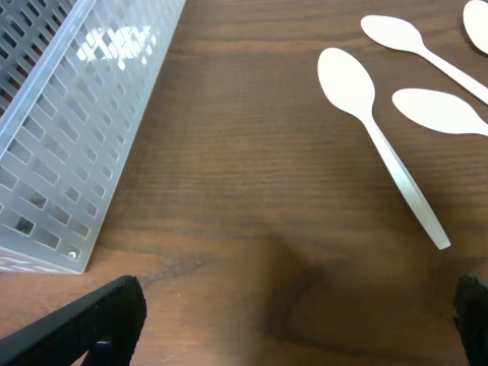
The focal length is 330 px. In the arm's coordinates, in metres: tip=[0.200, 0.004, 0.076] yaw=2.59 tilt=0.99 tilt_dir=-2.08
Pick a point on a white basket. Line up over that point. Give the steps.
White basket: at (68, 54)
Going straight down, the gripper lands at: (304, 339)
Gap right in the picture ~ -0.122 m
Gap up in the picture ~ 0.131 m
Picture right, in the arm's axes = (cos(yaw), sin(yaw)) = (cos(2.59), sin(2.59)) = (-0.852, 0.524)
Picture up, in the arm's axes = (-sin(yaw), cos(yaw)) = (-0.524, -0.852)
Move = gap right * picture right + gap up * picture up = -0.122 * (-0.852, 0.524) + 0.131 * (-0.524, -0.852) = (0.035, -0.176) m
New position = tip + move = (0.200, 0.004) + (0.035, -0.176) = (0.235, -0.172) m
Distance to move = sqrt(0.035**2 + (-0.176)**2) = 0.179 m
Lined up before the move (within 0.02 m)? 0.179 >= 0.02, so no
